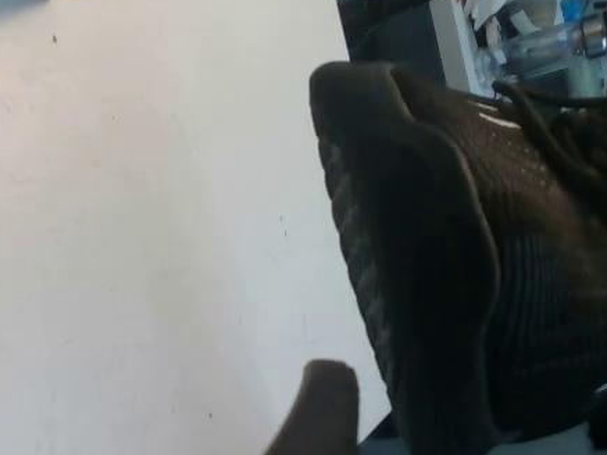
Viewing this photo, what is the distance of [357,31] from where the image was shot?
1.058m

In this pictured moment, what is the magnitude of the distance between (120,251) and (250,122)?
195 millimetres

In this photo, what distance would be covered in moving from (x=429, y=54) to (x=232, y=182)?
2.633 ft

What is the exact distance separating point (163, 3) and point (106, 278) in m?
0.202

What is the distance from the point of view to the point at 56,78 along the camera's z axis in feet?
1.463

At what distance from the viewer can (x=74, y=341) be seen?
0.416 m

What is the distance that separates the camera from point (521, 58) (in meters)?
1.373

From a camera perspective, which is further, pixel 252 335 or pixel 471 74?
pixel 471 74

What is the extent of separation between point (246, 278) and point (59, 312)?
0.597 ft

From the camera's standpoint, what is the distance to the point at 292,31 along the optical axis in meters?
0.722

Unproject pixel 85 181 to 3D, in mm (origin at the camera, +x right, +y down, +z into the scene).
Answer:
(-116, -25, 449)

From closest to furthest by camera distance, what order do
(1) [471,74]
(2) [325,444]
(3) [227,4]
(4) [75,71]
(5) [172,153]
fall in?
1. (2) [325,444]
2. (4) [75,71]
3. (5) [172,153]
4. (3) [227,4]
5. (1) [471,74]

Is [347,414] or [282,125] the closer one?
[347,414]

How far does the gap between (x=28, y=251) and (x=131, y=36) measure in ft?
0.560

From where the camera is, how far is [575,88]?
5.953 ft

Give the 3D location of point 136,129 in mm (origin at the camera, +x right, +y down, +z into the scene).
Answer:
(-98, -58, 498)

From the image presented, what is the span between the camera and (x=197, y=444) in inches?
19.13

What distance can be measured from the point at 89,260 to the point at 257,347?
166 mm

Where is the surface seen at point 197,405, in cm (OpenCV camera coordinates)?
(-6.2, 10.5, 49.4)

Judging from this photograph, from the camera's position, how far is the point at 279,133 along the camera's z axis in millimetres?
662

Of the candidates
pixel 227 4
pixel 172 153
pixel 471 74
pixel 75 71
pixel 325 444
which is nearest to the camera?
pixel 325 444

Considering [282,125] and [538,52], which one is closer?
[282,125]

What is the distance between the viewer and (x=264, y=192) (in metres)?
0.620
